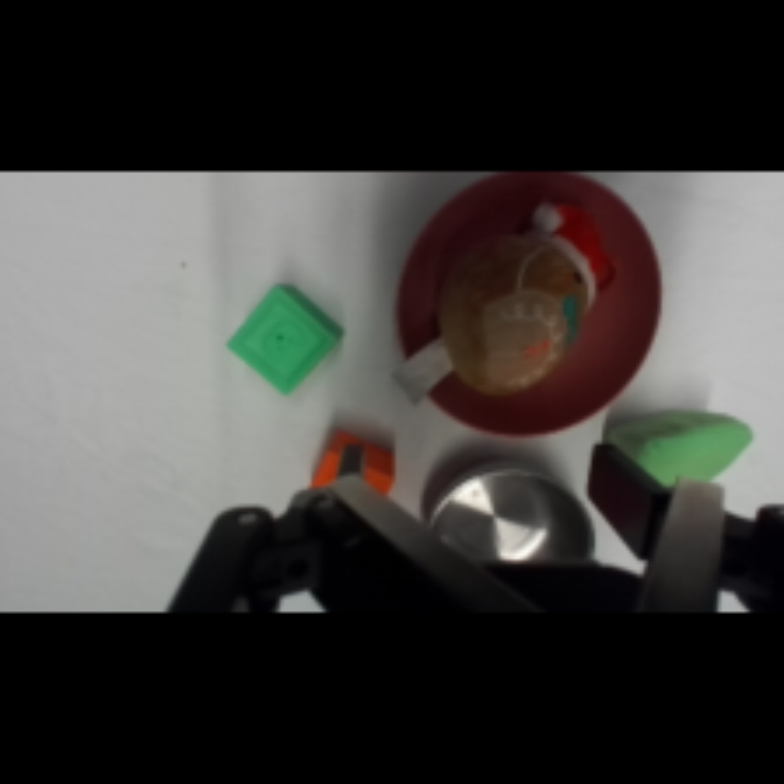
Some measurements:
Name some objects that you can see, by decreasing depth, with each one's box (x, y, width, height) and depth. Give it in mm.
1. silver metal bowl: [430, 466, 165, 98]; 376 mm
2. orange block: [312, 430, 84, 64]; 322 mm
3. red plate: [399, 172, 263, 266]; 318 mm
4. light green object: [609, 413, 143, 73]; 316 mm
5. green square block: [228, 287, 115, 109]; 298 mm
6. brown plush toy: [399, 206, 213, 193]; 257 mm

